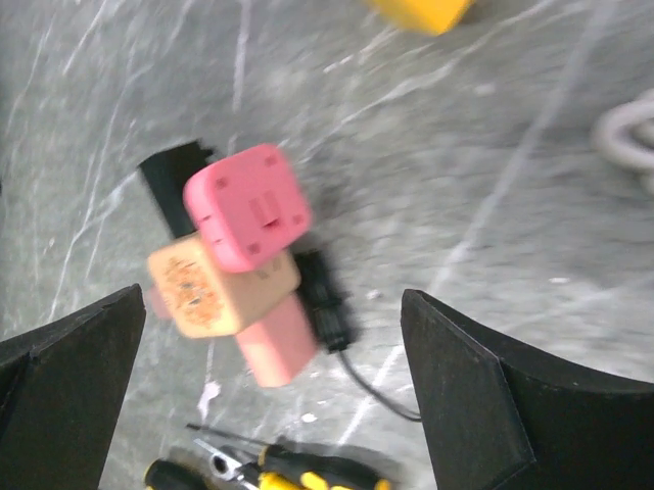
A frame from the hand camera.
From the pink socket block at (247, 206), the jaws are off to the right as seen in the photo.
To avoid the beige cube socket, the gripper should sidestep right.
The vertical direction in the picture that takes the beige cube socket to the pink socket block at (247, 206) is up.
